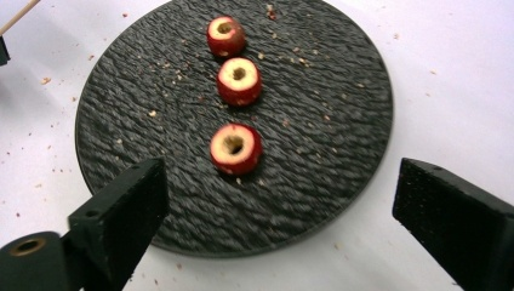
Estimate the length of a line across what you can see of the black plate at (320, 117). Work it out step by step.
True size: about 20.0 cm
Opposite edges: (76, 128), (389, 128)
Size in the image = 389 - 76 = 313 px
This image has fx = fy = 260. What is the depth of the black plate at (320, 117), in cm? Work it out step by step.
Depth = focal length * true size / size in the image = 260 * 20.0 / 313 = 16.6 cm
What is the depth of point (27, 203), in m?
0.180
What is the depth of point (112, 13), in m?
0.252
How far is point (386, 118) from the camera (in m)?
0.159
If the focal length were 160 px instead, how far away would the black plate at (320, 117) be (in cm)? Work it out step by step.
Depth = focal length * true size / size in the image = 160 * 20.0 / 313 = 10.2 cm
